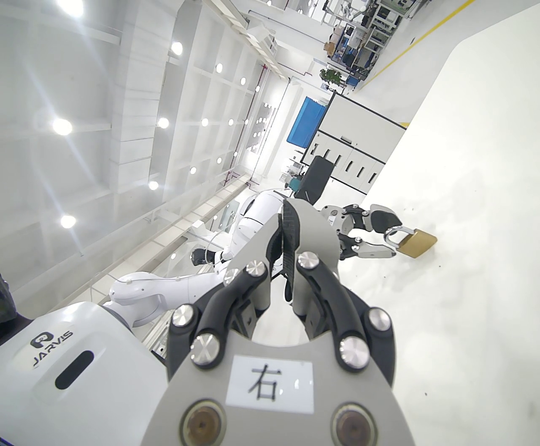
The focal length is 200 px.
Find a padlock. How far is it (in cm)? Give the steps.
Location: (417, 242)
Endpoints: (386, 231), (428, 249)
Apparent span = √((428 − 386)² + (249 − 231)²) = 46 px
Real span ≈ 6.3 cm
Distance from the camera = focal length × real span / apparent span = 200 × 6.3 / 46 = 27.4 cm
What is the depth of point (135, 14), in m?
2.343
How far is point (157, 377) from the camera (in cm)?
37.9
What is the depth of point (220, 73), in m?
4.413
